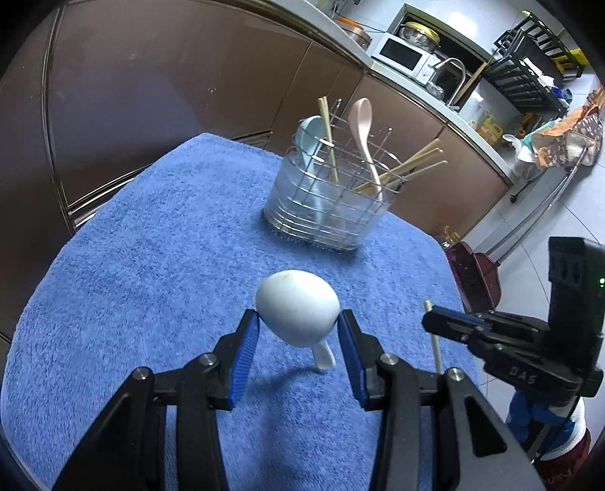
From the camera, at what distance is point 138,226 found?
21.5 cm

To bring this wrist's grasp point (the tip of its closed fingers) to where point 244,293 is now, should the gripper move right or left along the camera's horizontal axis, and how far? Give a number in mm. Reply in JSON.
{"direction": "left", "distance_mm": 55}

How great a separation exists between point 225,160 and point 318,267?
0.238 m

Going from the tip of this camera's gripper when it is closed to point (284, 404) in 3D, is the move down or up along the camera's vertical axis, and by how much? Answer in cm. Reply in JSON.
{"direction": "down", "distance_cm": 9.6}

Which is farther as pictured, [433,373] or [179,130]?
[179,130]

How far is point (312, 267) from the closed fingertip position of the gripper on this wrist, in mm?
157

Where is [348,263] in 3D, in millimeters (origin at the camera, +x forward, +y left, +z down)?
(317, -69, 13)

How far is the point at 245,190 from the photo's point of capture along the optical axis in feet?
1.072

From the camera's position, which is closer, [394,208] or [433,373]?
[433,373]

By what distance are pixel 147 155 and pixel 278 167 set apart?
0.241 meters

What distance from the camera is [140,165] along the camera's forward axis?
1.012ft

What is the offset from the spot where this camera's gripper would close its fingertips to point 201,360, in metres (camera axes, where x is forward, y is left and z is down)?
(-0.056, 0.036, 0.005)

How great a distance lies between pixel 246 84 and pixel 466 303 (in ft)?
3.380

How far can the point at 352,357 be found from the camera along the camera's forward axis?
0.292 feet

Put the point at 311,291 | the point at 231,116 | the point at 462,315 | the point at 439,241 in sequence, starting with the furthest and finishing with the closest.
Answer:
the point at 439,241, the point at 231,116, the point at 462,315, the point at 311,291

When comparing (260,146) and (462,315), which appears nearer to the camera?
(462,315)

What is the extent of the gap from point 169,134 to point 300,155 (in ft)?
0.875

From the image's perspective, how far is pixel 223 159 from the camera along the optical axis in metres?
0.358

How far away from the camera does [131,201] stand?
0.741ft

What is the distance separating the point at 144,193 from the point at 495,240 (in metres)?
1.199

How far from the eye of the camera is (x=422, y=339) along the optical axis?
0.279 metres

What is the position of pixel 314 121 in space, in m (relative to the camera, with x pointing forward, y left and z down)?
(0.222, -0.017, -0.145)

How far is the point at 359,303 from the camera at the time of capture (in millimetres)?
277

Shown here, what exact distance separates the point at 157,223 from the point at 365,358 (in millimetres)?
250

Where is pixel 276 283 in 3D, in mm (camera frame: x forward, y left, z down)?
(119, 12, 15)

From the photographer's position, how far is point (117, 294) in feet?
0.533

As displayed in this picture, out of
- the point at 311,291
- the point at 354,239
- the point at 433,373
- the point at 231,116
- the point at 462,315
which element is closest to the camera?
the point at 433,373
